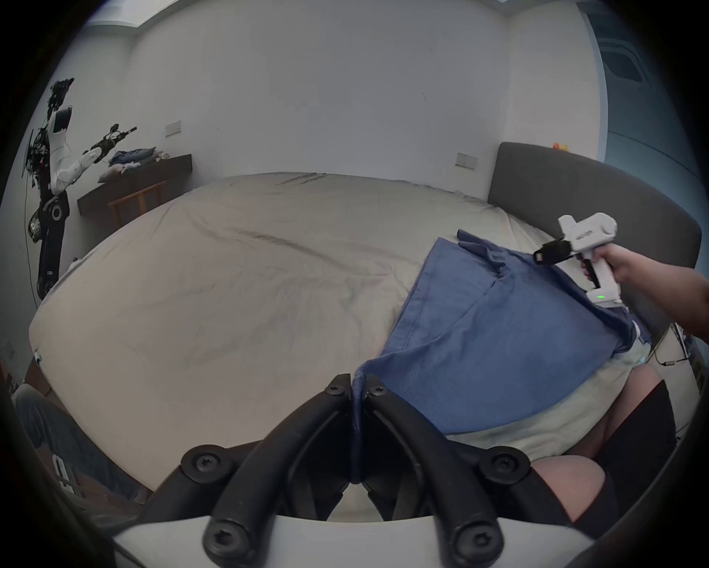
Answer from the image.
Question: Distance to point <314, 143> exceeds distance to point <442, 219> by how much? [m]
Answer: 0.489 m

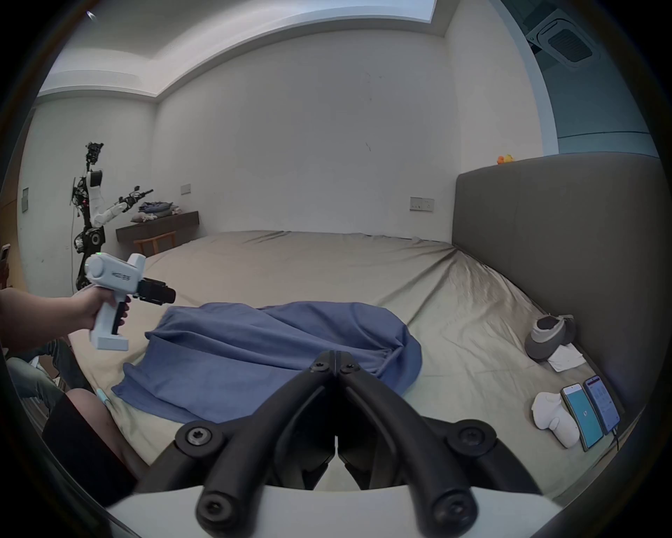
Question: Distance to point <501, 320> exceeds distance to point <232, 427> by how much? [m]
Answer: 0.345 m

